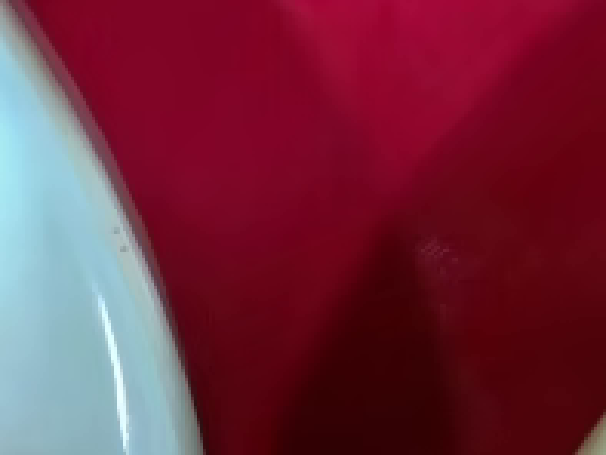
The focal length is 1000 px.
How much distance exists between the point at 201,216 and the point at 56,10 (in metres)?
0.023

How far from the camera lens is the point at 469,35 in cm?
8.5

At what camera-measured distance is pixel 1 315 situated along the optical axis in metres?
0.094

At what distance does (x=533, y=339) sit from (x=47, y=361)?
0.146 feet

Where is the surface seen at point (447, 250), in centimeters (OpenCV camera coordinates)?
(1.3, 0.2, 9.1)

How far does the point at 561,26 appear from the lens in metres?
0.083

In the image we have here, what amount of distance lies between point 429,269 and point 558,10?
0.025 meters

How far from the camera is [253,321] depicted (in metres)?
0.094

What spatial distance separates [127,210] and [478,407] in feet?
0.118

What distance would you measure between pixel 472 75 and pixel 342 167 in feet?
0.046

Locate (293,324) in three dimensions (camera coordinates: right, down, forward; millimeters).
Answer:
(-1, 9, 95)

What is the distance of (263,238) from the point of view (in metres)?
0.093

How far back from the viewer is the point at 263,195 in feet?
0.304

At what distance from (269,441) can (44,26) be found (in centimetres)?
4.4

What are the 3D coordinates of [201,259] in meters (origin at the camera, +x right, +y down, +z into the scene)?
(-0.010, 0.003, 0.093)

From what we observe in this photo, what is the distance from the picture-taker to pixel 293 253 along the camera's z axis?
0.093 metres

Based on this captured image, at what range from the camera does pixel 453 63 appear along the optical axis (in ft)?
0.281

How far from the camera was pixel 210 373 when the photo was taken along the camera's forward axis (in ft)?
0.307
